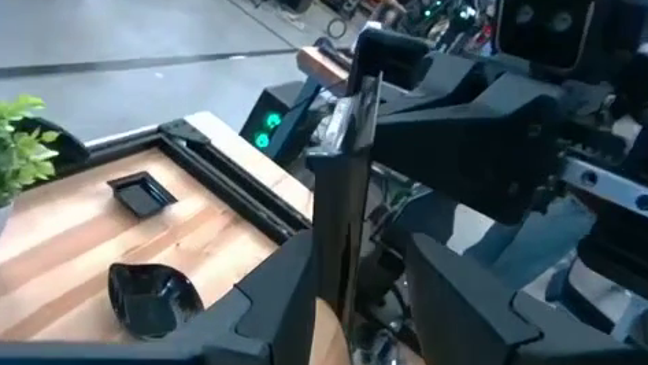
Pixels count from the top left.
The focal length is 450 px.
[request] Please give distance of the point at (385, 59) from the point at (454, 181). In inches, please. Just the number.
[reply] 4.0
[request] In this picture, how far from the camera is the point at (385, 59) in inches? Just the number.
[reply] 9.7
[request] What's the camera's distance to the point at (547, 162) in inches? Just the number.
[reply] 6.7
